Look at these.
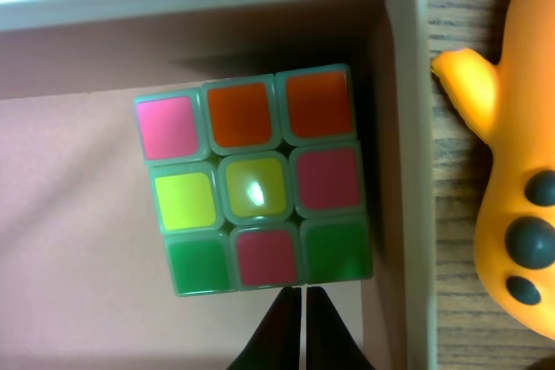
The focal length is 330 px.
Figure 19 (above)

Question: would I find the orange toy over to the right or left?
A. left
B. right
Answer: B.

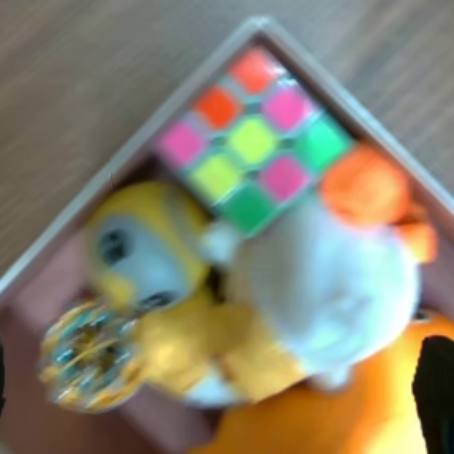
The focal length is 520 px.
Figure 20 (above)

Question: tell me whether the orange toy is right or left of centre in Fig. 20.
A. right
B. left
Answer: A.

